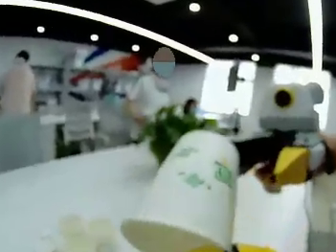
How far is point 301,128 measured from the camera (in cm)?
19.9

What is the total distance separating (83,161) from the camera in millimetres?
1034

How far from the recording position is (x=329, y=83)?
390.8 centimetres

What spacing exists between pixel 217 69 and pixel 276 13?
3.200m

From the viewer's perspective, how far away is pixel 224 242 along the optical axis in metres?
0.083

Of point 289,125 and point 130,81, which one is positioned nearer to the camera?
point 289,125

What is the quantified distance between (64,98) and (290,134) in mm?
5259

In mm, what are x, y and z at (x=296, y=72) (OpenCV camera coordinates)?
(3267, -1564, 4527)

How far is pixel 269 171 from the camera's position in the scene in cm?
23.4

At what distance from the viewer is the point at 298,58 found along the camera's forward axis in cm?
448.2

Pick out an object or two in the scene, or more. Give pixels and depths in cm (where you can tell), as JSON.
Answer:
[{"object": "white counter", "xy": [15, 208]}, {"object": "paper cup", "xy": [184, 202], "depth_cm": 9.4}]

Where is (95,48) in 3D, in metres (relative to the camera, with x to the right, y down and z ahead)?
(-2.152, -2.174, 5.213)

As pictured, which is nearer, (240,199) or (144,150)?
(240,199)

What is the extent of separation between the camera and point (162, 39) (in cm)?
448.2

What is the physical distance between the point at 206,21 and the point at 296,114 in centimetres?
446.9

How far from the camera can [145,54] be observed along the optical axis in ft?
20.771

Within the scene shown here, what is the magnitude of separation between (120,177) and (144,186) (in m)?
0.140

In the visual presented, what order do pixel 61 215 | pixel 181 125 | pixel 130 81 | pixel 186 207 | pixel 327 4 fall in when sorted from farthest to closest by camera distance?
1. pixel 130 81
2. pixel 327 4
3. pixel 181 125
4. pixel 61 215
5. pixel 186 207
